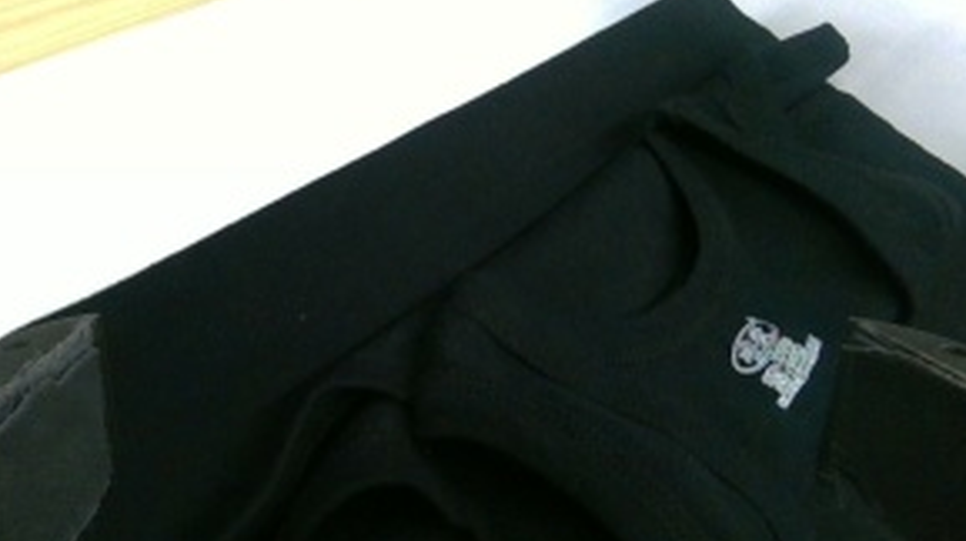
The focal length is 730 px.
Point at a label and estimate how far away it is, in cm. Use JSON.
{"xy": [777, 358], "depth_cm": 24.1}
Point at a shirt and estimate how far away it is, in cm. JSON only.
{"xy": [563, 395], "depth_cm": 21.2}
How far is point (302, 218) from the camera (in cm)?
22.8
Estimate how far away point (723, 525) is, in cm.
20.1
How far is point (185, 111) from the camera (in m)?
0.247
